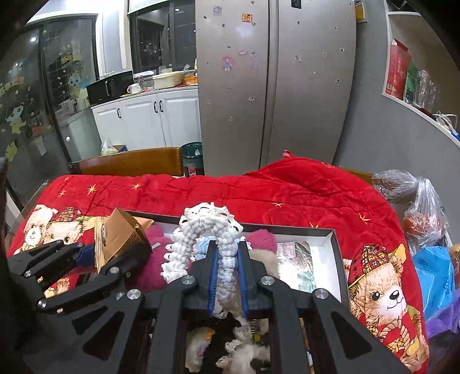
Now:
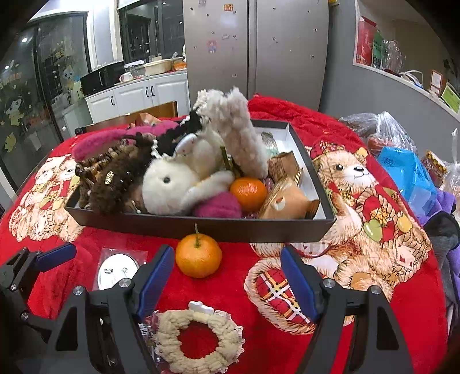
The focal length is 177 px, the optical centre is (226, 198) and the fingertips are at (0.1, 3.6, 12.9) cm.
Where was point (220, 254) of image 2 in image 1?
out of view
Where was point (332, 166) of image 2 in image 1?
[369, 294]
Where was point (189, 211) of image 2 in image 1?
out of view
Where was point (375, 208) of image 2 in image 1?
[393, 339]
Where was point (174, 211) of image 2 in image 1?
out of view
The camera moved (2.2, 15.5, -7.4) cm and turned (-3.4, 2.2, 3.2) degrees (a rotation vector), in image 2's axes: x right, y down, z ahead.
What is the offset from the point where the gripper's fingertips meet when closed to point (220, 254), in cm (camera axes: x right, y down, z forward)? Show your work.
Same point in image 1: out of view, so can't triangulate
Estimated depth ≈ 14.4 cm
Right of the camera ≈ -0.6 cm
Down from the camera ≈ 4.7 cm
From the fingertips = (right, down, depth) − fingertips = (-0.6, 4.7, 14.4) − (0.1, 3.6, 12.9) = (-0.7, 1.1, 1.5) cm
Would closing now pinch that exact spot? maybe
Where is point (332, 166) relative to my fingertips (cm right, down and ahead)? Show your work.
Same point in image 1: (369, 294)
Lens distortion: too large to triangulate
Estimated depth ≈ 23.6 cm
Right of the camera ≈ 16.3 cm
Down from the camera ≈ -5.1 cm
From the fingertips = (right, down, depth) − fingertips = (16.3, -5.1, 23.6) − (0.1, 3.6, 12.9) = (16.2, -8.7, 10.7) cm
Would closing now pinch that exact spot? no
